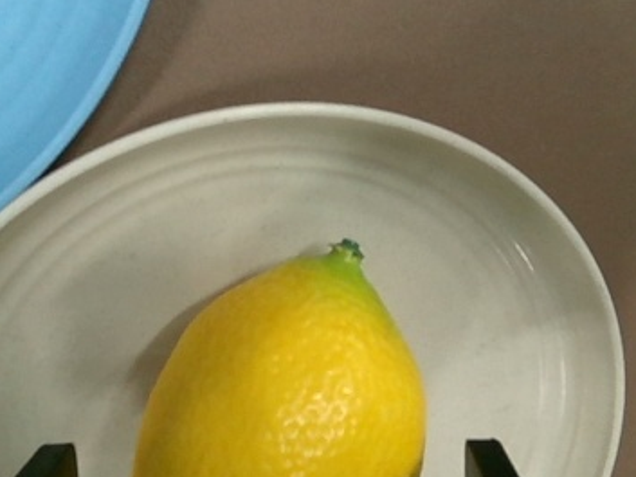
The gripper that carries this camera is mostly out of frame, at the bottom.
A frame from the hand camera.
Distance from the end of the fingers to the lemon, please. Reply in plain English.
Right now, the lemon is 3.5 centimetres from the gripper tips.
